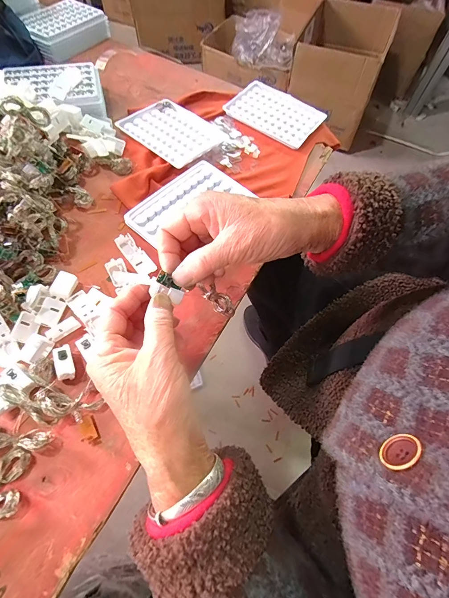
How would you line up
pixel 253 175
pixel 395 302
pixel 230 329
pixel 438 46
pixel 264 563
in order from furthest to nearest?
pixel 438 46 > pixel 230 329 > pixel 253 175 > pixel 395 302 > pixel 264 563

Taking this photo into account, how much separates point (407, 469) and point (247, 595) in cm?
11.7

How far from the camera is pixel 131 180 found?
372mm

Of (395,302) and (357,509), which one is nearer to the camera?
(357,509)

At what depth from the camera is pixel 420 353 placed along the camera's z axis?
0.19 meters

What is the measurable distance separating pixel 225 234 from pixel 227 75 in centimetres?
129.0

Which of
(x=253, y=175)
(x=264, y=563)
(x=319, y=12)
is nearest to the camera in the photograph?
(x=264, y=563)

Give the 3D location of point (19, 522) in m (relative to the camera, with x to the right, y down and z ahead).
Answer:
(-0.152, 0.166, 0.232)

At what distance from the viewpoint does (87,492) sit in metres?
0.24

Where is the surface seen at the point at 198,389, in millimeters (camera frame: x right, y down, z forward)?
(-65, 231, 795)

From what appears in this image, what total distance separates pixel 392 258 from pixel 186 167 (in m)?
0.27

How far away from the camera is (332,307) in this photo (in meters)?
0.43

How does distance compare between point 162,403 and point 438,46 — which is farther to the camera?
point 438,46

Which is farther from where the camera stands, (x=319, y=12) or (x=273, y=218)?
(x=319, y=12)

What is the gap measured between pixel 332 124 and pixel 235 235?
1198mm

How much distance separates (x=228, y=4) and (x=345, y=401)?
5.657 feet

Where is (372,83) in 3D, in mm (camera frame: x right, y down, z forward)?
(464, -677, 979)

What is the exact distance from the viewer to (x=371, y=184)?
24.7 centimetres

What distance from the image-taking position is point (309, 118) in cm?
45.6

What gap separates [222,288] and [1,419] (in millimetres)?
226

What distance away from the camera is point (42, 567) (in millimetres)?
221

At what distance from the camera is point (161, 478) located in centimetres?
18.5

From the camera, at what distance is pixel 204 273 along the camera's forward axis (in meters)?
0.23
